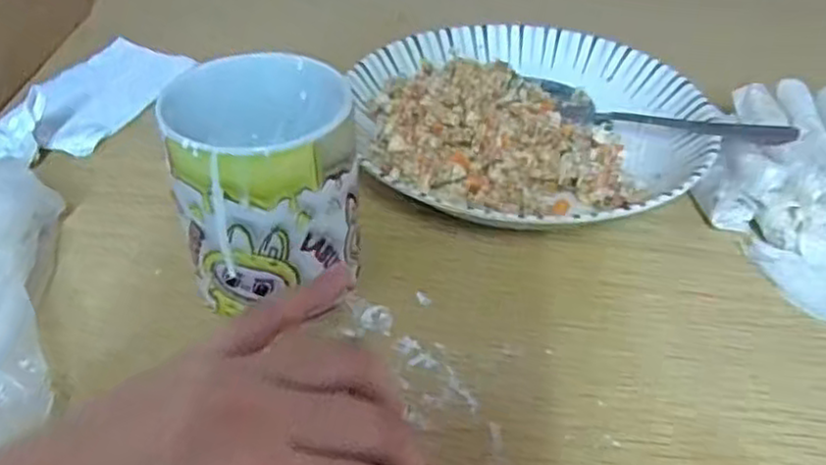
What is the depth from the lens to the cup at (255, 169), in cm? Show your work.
Edge pixels: (237, 54), (235, 313)
Physical span parallel to the image plane ~ 11.5 cm
Span in the image = sqrt((237 - 235)**2 + (313 - 54)**2) = 259 px
Focal length ~ 720 px
Distance = focal length * physical span / span in the image = 720 * 11.5 / 259 = 32.0 cm
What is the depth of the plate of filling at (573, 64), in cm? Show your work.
Edge pixels: (354, 115), (722, 115)
Physical span parallel to the image plane ~ 21.5 cm
Span in the image = 722 - 354 = 368 px
Distance = focal length * physical span / span in the image = 720 * 21.5 / 368 = 42.1 cm
